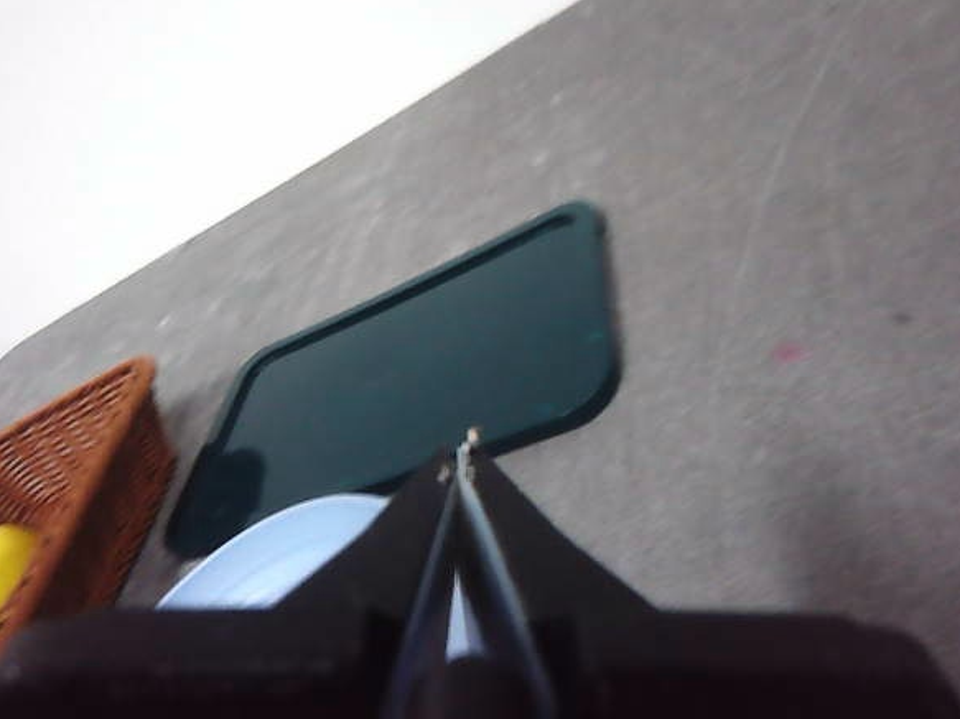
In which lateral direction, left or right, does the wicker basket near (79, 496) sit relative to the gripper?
left
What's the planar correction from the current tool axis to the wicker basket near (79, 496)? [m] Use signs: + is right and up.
(-0.189, -0.144)
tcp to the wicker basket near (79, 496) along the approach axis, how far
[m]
0.213
